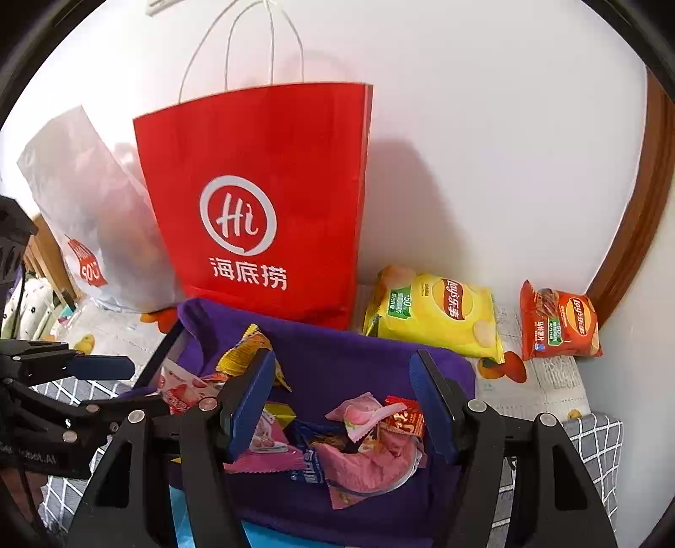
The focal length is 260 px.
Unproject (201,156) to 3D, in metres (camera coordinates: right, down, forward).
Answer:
(-0.122, -0.114, 0.180)

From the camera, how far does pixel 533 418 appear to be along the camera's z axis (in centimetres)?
22.5

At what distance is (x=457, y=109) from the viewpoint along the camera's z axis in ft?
0.759

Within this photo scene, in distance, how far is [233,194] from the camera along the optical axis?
0.204 metres

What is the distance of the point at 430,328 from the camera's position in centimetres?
28.7

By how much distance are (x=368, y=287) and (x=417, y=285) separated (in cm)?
8.8

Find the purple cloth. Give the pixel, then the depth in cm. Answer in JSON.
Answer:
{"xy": [337, 349], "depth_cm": 28.2}

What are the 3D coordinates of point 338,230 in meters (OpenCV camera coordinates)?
(-0.004, -0.047, 0.210)

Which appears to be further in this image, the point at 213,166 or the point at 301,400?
the point at 301,400

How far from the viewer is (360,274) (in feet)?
1.278

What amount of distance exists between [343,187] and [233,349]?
190mm

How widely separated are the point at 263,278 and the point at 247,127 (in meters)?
0.152

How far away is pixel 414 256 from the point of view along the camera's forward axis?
1.188ft

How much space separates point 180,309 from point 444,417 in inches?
12.21

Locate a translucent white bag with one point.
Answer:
(88, 219)

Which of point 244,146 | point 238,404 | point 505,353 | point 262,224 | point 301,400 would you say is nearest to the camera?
point 238,404

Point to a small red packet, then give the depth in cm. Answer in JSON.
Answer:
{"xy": [405, 417], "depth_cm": 19.1}

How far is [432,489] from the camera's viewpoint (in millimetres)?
168

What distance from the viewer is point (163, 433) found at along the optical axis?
0.059 meters

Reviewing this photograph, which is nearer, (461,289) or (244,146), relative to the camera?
(244,146)
